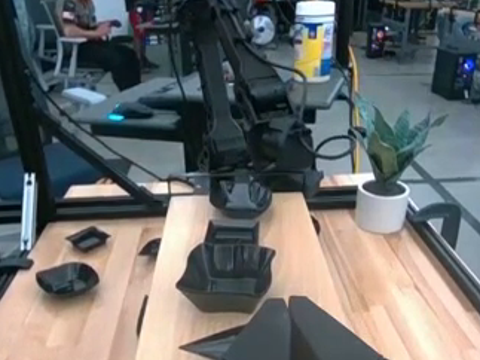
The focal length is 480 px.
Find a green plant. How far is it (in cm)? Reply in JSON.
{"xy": [397, 143], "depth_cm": 82.9}
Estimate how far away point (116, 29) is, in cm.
459.2
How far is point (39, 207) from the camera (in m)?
0.94
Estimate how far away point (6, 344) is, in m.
0.66
